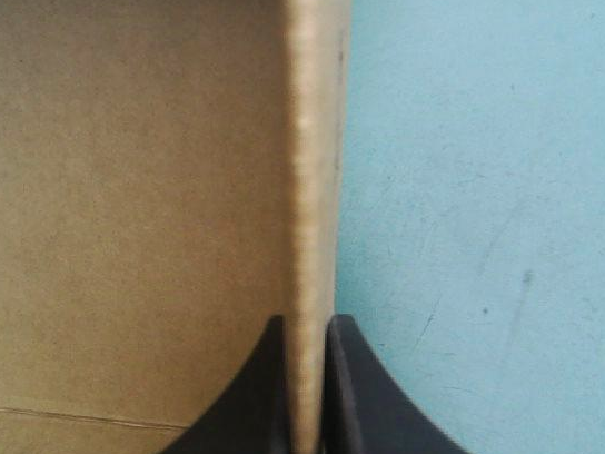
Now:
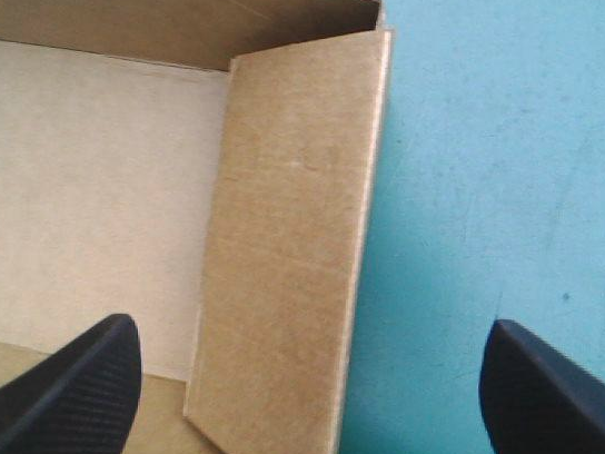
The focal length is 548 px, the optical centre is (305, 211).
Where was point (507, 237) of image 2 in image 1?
[450, 259]
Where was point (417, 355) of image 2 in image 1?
[367, 334]
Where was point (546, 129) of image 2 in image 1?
[490, 190]
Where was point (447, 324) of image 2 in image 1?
[394, 314]
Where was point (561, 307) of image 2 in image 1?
[480, 318]
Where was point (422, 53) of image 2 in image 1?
[413, 122]
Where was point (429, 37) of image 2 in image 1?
[421, 112]
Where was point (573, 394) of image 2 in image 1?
on the gripper
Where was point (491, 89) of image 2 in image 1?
[456, 155]
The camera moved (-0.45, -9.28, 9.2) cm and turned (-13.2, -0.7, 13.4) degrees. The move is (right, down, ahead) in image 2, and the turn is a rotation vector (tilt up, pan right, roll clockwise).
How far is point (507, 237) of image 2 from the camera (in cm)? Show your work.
Match in image 1: (450, 259)
Lens distortion: small
Without the rotation = (450, 259) rotated by (13.2, 0.7, -13.4) degrees = (452, 97)
Parallax in y = 97 − 237 = -140 px
Pixels from centre = 97 − 211 = -114 px
Depth = (focal length × move down − pixels from centre × move ahead) / parallax = (548 × (-9.28) − (-114) × 9.2) / (-140) = (-5085.44 − (-1048.8)) / (-140) = -4036.64 / (-140) = 28.8 cm
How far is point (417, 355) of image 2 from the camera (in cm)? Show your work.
Match in image 1: (367, 334)
Lens distortion: small
Without the rotation = (367, 334) rotated by (13.2, 0.7, -13.4) degrees = (384, 189)
Parallax in y = 189 − 355 = -166 px
Pixels from centre = 189 − 211 = -22 px
Depth = (focal length × move down − pixels from centre × move ahead) / parallax = (548 × (-9.28) − (-22) × 9.2) / (-166) = (-5085.44 − (-202.4)) / (-166) = -4883.04 / (-166) = 29.4 cm
